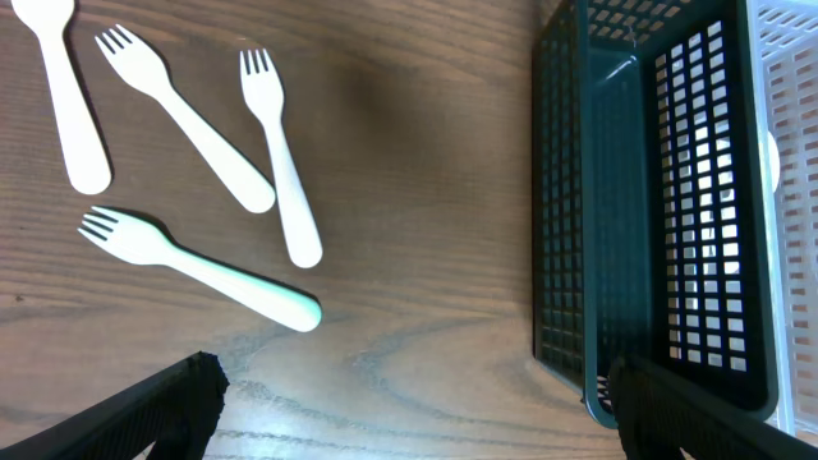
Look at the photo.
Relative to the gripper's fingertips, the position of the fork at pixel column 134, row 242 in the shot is higher.
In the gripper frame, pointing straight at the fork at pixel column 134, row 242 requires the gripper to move down.
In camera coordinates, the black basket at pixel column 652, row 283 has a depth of 0.326 m.
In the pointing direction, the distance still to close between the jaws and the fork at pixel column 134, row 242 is 0.154 m.
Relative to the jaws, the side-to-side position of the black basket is 0.190 m right.
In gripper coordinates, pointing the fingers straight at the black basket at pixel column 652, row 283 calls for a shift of 0.190 m right and 0.108 m down.
